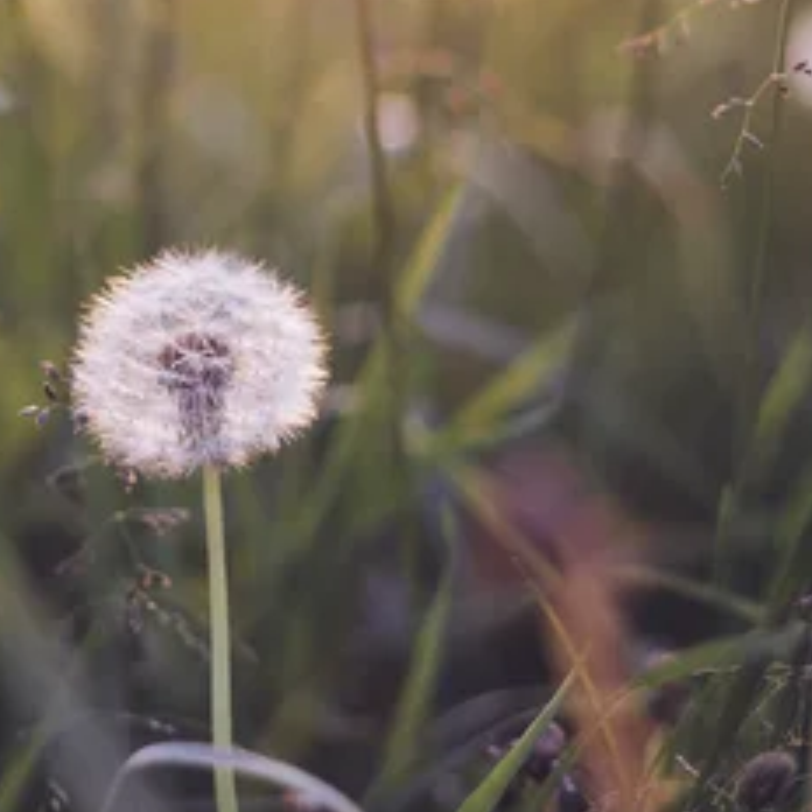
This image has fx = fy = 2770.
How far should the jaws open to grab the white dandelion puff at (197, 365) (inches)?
My estimate is 1.7 inches.
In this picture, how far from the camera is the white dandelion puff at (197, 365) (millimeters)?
Roughly 454 millimeters.
